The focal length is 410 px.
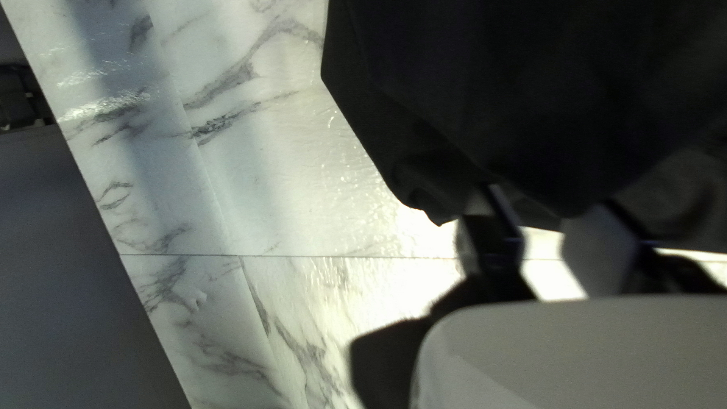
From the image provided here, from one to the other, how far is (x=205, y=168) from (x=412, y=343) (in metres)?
0.25

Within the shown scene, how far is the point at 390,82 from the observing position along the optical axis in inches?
6.40

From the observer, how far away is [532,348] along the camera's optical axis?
69mm

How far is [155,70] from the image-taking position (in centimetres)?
28.1

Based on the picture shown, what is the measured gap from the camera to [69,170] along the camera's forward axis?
0.38 meters

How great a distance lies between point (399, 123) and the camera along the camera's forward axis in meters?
0.19

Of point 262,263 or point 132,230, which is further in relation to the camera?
point 132,230

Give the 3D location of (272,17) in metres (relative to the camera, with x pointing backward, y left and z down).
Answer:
(-0.228, 0.052, -0.110)

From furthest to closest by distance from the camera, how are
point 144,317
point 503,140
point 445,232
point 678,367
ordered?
1. point 144,317
2. point 445,232
3. point 503,140
4. point 678,367

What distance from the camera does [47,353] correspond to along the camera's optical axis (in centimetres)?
36.6

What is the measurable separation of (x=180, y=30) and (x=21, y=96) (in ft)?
0.64

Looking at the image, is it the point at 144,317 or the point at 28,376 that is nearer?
the point at 28,376

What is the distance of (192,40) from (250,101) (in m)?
0.05

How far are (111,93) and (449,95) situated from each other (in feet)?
0.91

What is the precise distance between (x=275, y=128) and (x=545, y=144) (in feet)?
0.56

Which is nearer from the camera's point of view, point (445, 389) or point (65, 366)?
point (445, 389)

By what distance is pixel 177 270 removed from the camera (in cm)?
36.6

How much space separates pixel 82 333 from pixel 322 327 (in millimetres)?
251

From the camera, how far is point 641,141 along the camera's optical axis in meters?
0.13

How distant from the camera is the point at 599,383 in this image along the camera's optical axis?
0.06 meters

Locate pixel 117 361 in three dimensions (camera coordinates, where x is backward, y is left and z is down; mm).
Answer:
(-417, 253, 150)

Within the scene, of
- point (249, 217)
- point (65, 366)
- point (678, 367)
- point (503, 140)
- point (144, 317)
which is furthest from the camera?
point (144, 317)

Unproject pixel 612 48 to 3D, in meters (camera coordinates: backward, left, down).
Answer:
(-0.125, -0.076, -0.051)
